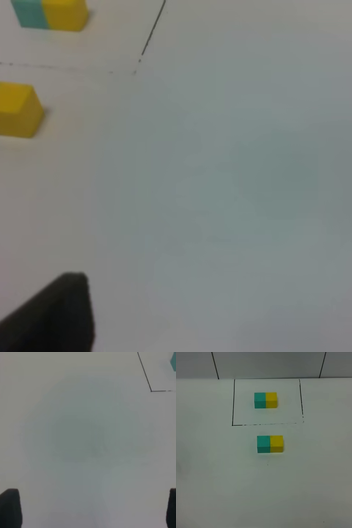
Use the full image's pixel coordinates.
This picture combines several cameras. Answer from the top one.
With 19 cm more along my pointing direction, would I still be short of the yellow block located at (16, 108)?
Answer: Yes.
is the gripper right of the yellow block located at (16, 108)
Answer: Yes.
